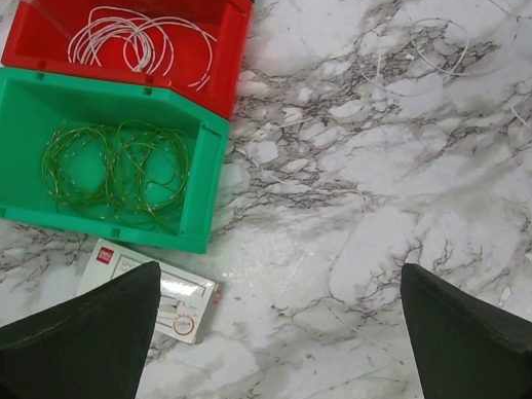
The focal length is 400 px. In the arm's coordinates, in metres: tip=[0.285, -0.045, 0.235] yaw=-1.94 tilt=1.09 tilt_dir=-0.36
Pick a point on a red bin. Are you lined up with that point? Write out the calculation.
Red bin: pixel (59, 1)
Where the gripper would land if it went straight down: (295, 294)
Error right in the image ≈ -0.208 m
Error up in the image ≈ 0.255 m
Image right, in the arm's axes = (cos(yaw), sin(yaw)) = (cos(-1.94), sin(-1.94)) = (-0.361, -0.933)
Image up, in the arm's axes = (-sin(yaw), cos(yaw)) = (0.933, -0.361)
Move = error right × image right + error up × image up = -0.208 × (-0.361, -0.933) + 0.255 × (0.933, -0.361) = (0.313, 0.102) m
New position = tip + move = (0.285, -0.045) + (0.313, 0.102) = (0.598, 0.057) m
Length of the move = √(0.313² + 0.102²) = 0.329 m
Lined up (within 0.02 m)? 0.329 ≥ 0.02, so no
